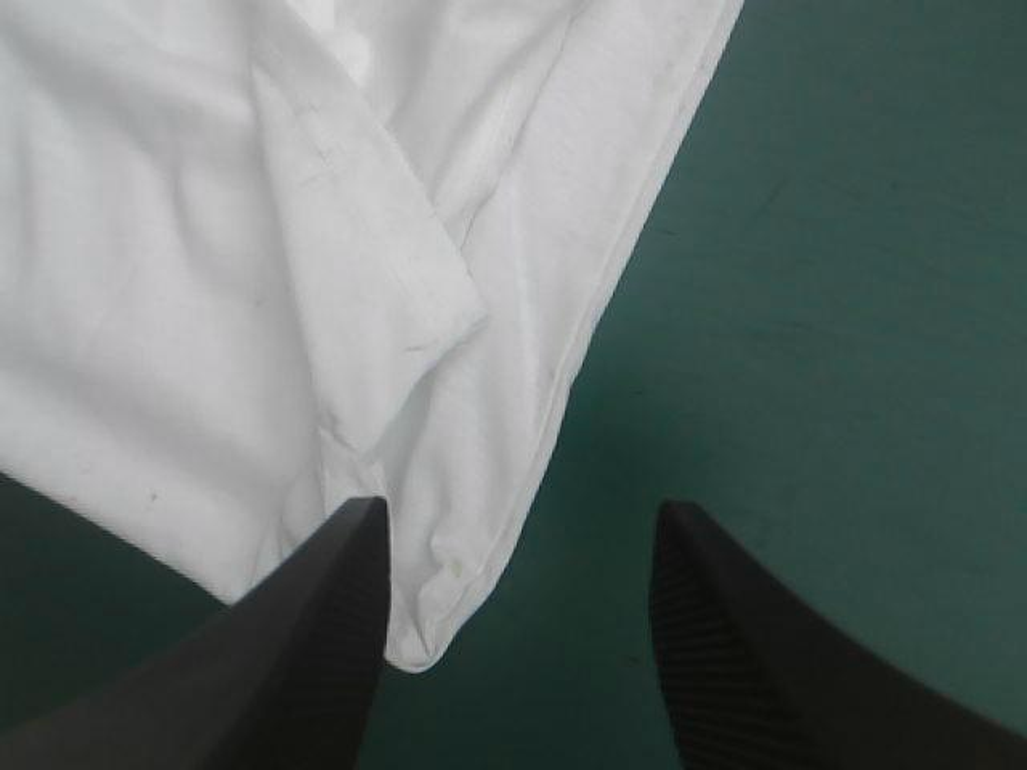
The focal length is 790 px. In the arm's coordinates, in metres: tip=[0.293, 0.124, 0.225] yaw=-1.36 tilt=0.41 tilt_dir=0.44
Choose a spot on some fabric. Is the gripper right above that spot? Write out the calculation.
Fabric: at (315, 239)
Going straight down, the gripper lands at: (556, 462)
Error right in the picture ≈ -0.084 m
Error up in the picture ≈ 0.073 m
Picture right, in the arm's axes = (cos(yaw), sin(yaw)) = (cos(-1.36), sin(-1.36)) = (0.209, -0.978)
Picture up, in the arm's axes = (-sin(yaw), cos(yaw)) = (0.978, 0.209)
Move = error right * picture right + error up * picture up = -0.084 * (0.209, -0.978) + 0.073 * (0.978, 0.209) = (0.054, 0.097) m
Target = tip + move = (0.293, 0.124) + (0.054, 0.097) = (0.347, 0.221) m
Distance to move = sqrt(0.054^2 + 0.097^2) = 0.111 m
Lined up (within 0.02 m)? 0.111 >= 0.02, so no
